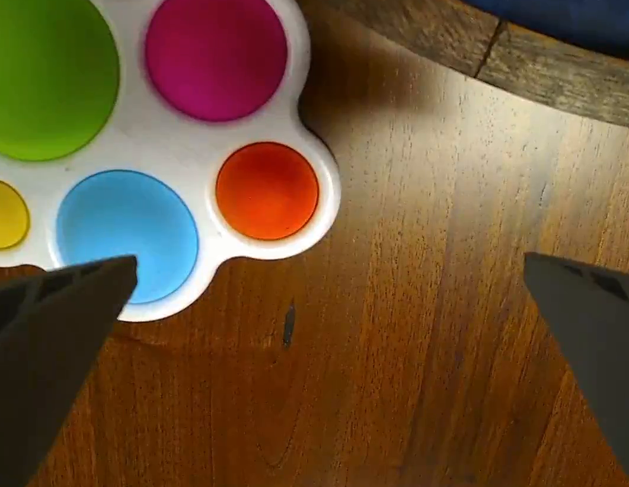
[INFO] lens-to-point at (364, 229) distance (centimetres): 19.7
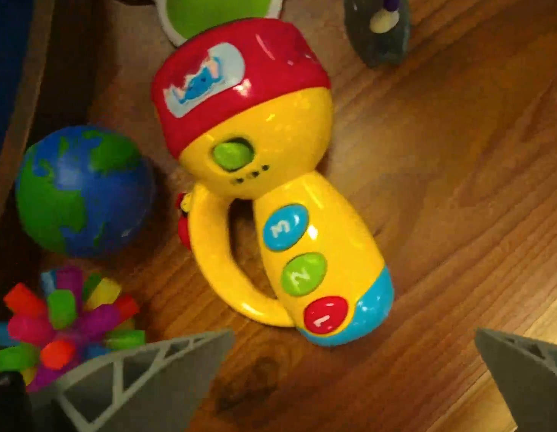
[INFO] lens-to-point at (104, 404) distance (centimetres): 7.9
